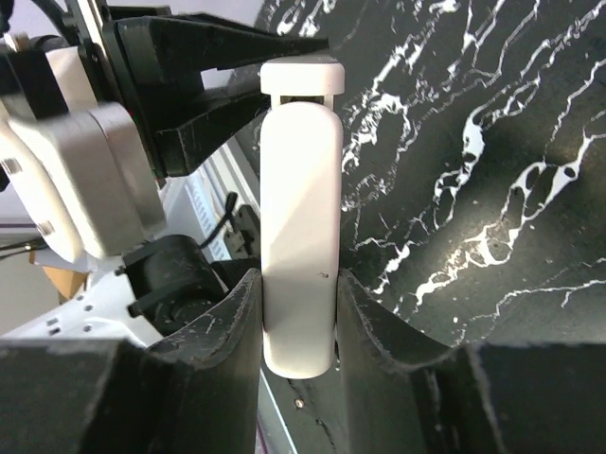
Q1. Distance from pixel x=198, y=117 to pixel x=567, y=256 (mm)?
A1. 219

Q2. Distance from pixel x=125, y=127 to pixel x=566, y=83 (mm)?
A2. 240

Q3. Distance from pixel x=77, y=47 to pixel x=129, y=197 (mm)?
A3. 69

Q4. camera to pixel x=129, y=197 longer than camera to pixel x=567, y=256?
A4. No

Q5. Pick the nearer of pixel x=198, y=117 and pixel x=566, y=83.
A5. pixel x=198, y=117

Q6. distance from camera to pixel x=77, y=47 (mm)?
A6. 133

